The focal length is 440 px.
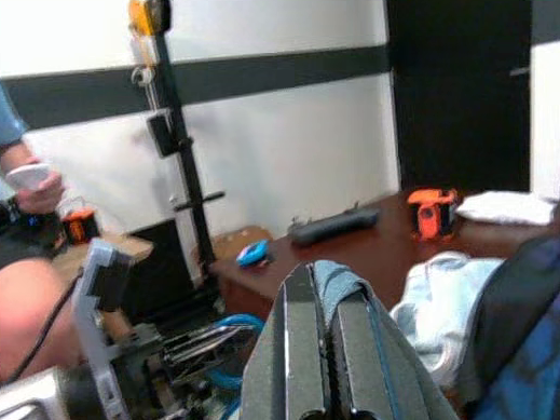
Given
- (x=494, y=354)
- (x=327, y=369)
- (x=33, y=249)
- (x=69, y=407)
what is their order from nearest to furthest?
(x=327, y=369), (x=69, y=407), (x=494, y=354), (x=33, y=249)

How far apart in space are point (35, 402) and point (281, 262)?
586 mm

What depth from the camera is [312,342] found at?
7.7 centimetres

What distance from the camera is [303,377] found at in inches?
2.77

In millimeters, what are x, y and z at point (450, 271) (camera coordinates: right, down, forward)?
(219, 78, 553)

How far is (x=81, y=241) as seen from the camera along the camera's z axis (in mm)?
1114

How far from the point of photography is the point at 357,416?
0.064 meters

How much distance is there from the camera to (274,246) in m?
0.911

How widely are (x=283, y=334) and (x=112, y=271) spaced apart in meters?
0.261

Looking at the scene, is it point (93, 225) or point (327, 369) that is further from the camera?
point (93, 225)

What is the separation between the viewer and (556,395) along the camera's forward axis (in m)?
0.345

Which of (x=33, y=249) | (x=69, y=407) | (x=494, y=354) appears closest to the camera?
(x=69, y=407)

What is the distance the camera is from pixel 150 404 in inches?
12.01

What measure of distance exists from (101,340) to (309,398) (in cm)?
26.8

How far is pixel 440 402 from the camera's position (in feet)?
0.230

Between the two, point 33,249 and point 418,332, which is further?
point 33,249

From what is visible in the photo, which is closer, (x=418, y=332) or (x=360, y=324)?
(x=360, y=324)

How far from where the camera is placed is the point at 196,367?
1.059ft

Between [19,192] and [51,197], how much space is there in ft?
0.197

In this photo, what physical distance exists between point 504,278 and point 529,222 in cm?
44.2

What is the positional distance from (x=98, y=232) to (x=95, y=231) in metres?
0.014

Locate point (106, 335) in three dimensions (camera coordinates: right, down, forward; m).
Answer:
(-0.124, 0.090, 0.310)

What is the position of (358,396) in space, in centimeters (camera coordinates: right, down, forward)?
(1.2, 2.9, 6.7)
